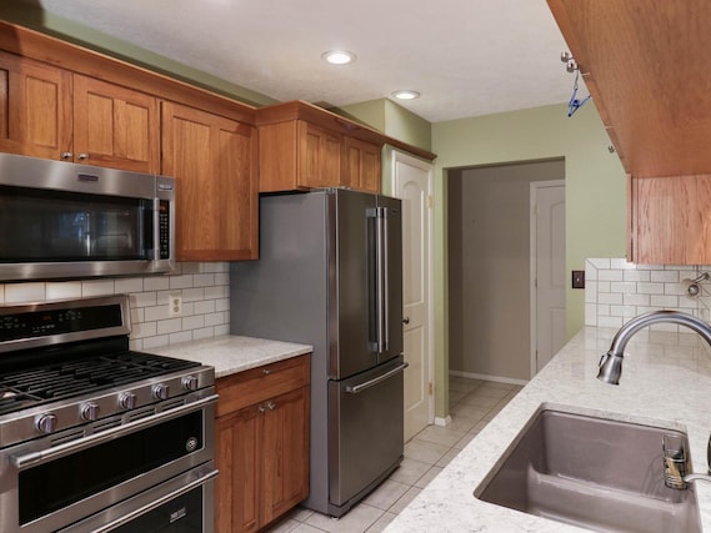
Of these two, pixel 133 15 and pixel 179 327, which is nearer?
pixel 133 15

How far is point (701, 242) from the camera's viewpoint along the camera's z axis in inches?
79.0

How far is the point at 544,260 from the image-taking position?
15.8ft

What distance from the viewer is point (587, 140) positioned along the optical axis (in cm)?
326

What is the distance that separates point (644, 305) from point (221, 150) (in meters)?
2.51

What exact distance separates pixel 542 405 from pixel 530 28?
1663 millimetres

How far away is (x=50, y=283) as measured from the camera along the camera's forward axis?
6.95 feet

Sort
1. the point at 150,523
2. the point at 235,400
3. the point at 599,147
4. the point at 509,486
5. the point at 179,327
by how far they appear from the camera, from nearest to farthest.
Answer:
the point at 509,486
the point at 150,523
the point at 235,400
the point at 179,327
the point at 599,147

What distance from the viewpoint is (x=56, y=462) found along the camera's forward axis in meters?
1.59

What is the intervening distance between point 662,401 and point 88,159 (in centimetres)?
219

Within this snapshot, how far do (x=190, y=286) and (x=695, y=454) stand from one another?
92.5 inches

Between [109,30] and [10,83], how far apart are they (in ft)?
2.22

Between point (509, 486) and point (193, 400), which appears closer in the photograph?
point (509, 486)

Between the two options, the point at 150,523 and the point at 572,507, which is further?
the point at 150,523

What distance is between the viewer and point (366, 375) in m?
2.77

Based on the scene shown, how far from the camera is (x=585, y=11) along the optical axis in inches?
23.7

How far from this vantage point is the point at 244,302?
2879 millimetres

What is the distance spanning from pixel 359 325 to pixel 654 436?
160 cm

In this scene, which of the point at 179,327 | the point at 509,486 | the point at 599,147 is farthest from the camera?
the point at 599,147

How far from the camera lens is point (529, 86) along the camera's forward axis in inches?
118

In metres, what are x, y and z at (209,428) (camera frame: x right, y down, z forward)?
(-0.60, 0.67, 2.06)

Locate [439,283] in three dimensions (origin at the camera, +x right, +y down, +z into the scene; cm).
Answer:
(65, 14, 387)

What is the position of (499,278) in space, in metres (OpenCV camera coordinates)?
(1.47, 0.13, 5.09)
